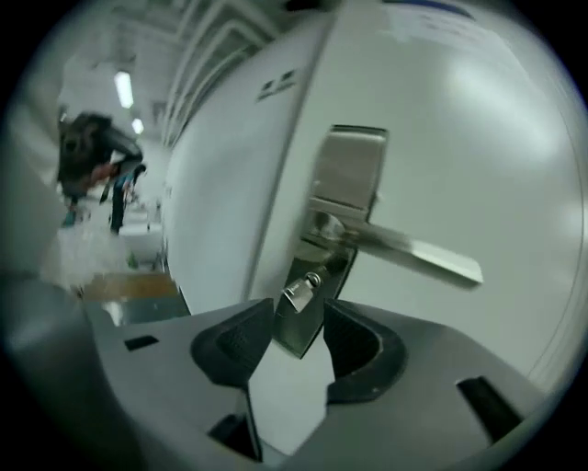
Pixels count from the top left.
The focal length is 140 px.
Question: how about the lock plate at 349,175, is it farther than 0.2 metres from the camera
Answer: No.

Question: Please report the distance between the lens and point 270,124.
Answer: 0.386 metres.

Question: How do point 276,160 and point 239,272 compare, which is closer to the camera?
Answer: Point 276,160.

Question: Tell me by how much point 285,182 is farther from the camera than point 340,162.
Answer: 0.042 metres.

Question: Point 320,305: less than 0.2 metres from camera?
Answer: Yes.

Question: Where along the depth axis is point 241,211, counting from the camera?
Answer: 0.439 metres.

